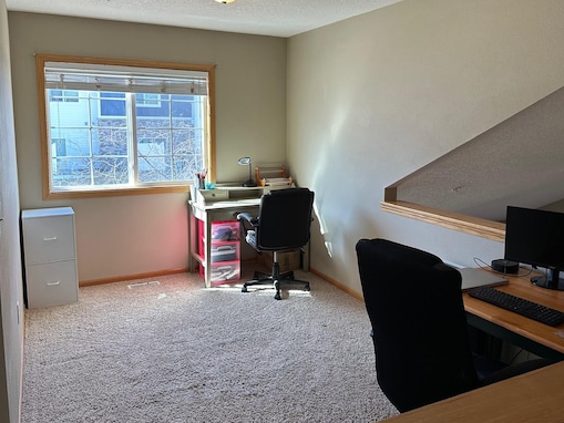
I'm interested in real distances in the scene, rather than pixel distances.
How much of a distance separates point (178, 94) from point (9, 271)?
8.67 ft

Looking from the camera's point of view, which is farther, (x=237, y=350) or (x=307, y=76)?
(x=307, y=76)

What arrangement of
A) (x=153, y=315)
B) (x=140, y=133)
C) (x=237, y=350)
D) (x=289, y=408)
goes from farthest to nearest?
1. (x=140, y=133)
2. (x=153, y=315)
3. (x=237, y=350)
4. (x=289, y=408)

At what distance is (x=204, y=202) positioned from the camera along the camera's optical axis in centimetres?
446

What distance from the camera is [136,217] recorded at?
4.54 m

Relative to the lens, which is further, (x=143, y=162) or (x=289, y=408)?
(x=143, y=162)

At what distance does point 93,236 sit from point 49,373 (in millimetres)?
1653

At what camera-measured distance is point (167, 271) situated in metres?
4.78

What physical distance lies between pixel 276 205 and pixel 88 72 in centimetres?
203

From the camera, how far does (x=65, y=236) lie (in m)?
3.93

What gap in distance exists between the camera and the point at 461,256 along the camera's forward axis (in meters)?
3.02

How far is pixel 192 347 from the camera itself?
329 cm

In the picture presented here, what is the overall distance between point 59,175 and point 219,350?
88.7 inches

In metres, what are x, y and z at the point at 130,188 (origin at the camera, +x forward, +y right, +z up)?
(4.49, -1.42, 0.22)

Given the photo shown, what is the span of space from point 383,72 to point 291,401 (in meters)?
2.37

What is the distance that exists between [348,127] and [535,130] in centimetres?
157

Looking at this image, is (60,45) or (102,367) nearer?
(102,367)

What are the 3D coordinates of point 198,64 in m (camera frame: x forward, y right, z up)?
(4.54, -0.80, 1.41)

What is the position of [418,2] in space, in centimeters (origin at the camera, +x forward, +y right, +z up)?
(314, 91, 140)

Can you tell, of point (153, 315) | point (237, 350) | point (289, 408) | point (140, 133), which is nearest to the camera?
point (289, 408)

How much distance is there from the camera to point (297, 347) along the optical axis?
329 centimetres

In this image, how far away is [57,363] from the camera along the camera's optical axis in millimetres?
3085

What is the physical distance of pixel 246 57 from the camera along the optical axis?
15.6 ft
